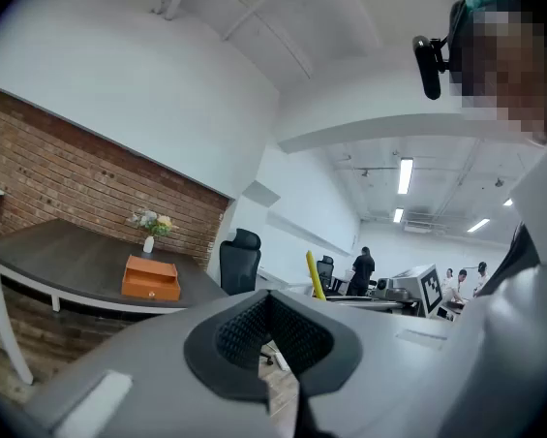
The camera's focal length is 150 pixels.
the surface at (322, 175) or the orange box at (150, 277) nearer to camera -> The orange box at (150, 277).
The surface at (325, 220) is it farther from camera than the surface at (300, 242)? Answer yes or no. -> Yes.
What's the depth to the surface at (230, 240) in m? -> Roughly 1.35 m.
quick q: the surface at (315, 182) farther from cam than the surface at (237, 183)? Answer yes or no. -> Yes.
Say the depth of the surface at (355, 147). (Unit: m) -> Roughly 2.43 m.
